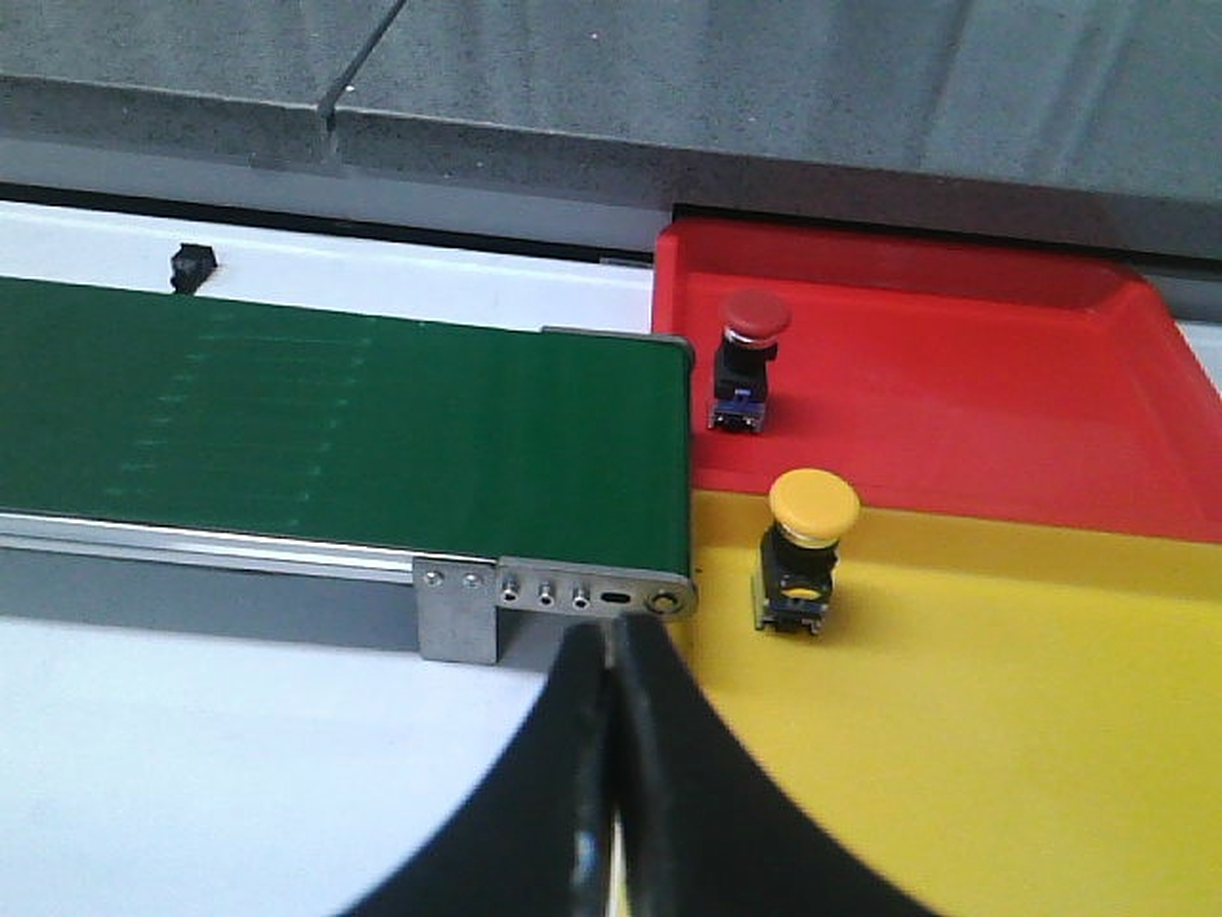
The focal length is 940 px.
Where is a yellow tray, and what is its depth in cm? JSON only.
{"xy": [999, 717], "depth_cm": 40.9}
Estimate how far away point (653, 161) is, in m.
0.59
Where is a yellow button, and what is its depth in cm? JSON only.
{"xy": [816, 507], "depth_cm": 39.1}
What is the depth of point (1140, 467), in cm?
53.1
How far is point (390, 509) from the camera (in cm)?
38.5
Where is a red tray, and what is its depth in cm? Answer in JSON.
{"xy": [969, 381], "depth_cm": 57.9}
